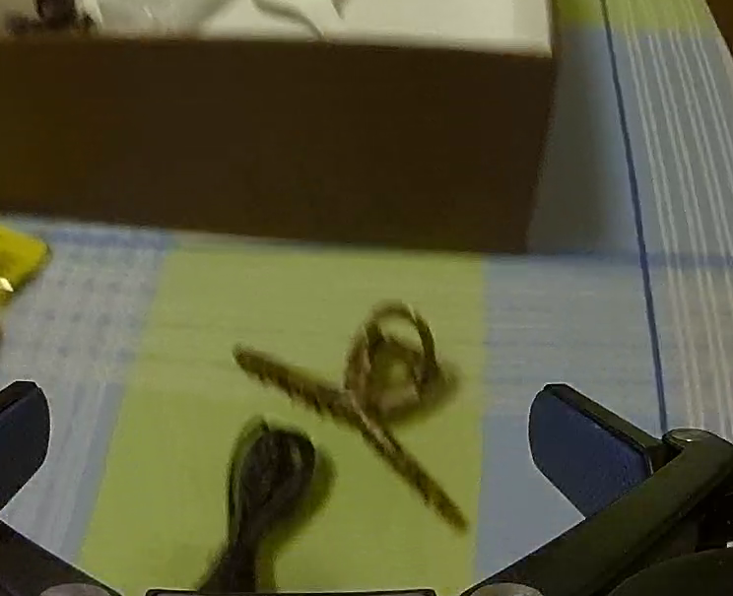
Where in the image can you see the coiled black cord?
[267, 476]

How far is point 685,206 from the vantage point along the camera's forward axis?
0.340m

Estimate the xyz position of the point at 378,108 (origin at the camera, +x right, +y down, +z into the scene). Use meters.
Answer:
(0.005, -0.068, 0.261)

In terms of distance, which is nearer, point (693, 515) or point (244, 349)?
point (693, 515)

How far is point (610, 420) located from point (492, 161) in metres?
0.175

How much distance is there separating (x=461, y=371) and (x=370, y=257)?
7.0 centimetres

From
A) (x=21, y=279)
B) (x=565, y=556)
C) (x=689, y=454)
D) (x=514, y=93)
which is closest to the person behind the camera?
(x=565, y=556)

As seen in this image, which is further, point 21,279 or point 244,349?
point 21,279

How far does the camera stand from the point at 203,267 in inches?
13.25

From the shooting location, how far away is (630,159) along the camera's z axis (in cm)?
35.9

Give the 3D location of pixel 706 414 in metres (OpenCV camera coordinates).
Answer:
(0.142, 0.051, 0.282)

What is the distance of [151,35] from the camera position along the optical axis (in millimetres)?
243

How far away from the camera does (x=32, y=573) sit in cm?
6.2

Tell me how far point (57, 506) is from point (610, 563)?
0.259 metres

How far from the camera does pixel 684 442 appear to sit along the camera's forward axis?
0.097 meters

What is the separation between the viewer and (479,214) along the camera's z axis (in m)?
0.305

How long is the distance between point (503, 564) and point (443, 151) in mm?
157

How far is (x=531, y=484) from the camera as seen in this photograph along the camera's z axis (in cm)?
27.3
